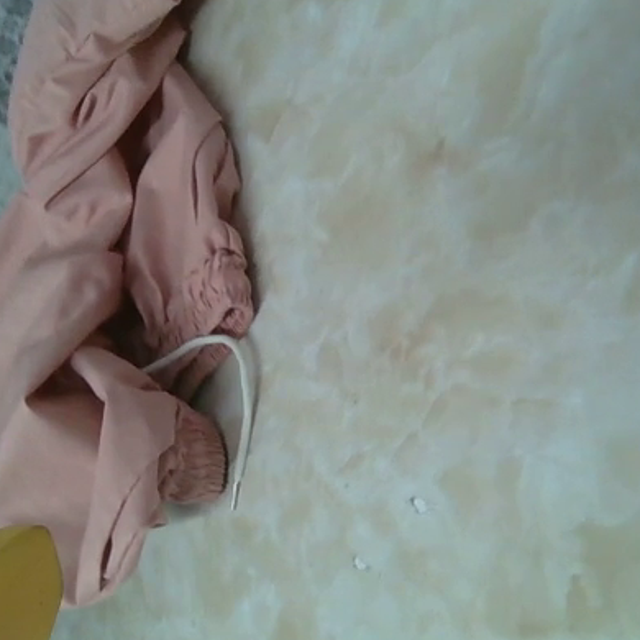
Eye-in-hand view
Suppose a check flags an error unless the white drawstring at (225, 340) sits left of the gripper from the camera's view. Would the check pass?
yes
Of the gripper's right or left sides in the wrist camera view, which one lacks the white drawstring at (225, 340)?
right
